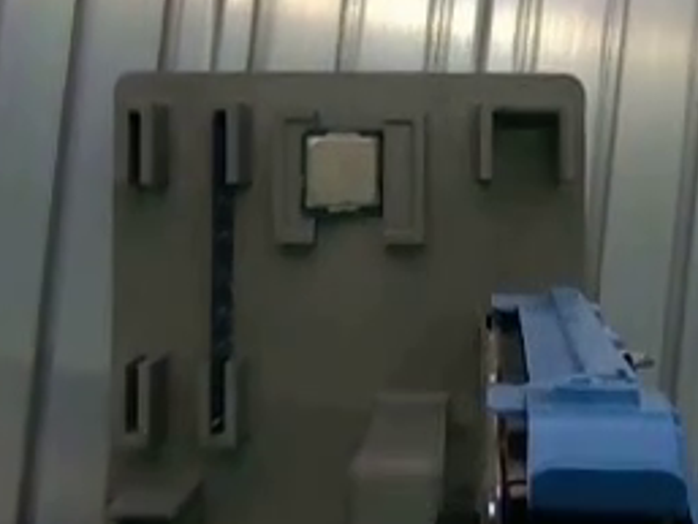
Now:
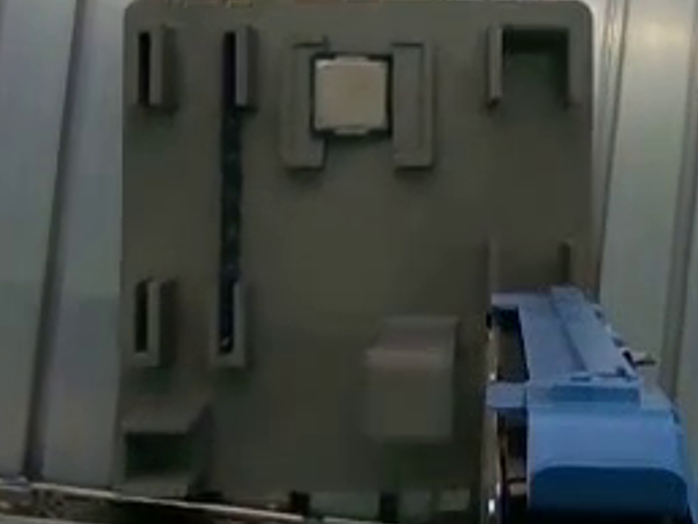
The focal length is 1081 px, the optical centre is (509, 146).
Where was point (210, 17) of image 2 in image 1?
[200, 94]
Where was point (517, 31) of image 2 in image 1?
[507, 112]
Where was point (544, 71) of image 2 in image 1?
[535, 145]
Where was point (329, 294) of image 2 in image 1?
[321, 370]
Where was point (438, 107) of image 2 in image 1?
[430, 182]
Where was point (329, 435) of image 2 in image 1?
[321, 511]
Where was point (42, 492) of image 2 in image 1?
out of view
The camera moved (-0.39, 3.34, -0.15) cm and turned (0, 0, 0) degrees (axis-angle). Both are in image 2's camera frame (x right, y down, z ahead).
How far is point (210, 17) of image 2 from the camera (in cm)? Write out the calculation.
Same point in image 1: (200, 94)
Lens distortion: small
With the camera's turn undone = (200, 94) rotated by (0, 0, 0) degrees = (200, 94)
Parallax in y = 94 - 17 = 77 px
Pixels from centre = 94 - 146 = -52 px
Depth = (focal length * move down - pixels from centre * move ahead) / parallax = (1081 * 3.34 - (-52) * (-0.15)) / 77 = (3610.54 - 7.8) / 77 = 3602.74 / 77 = 46.8 cm
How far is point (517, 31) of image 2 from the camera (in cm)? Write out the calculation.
Same point in image 1: (507, 112)
Lens distortion: small
With the camera's turn undone = (507, 112) rotated by (0, 0, 0) degrees = (507, 112)
Parallax in y = 112 - 31 = 81 px
Pixels from centre = 112 - 146 = -34 px
Depth = (focal length * move down - pixels from centre * move ahead) / parallax = (1081 * 3.34 - (-34) * (-0.15)) / 81 = (3610.54 - 5.1) / 81 = 3605.44 / 81 = 44.5 cm
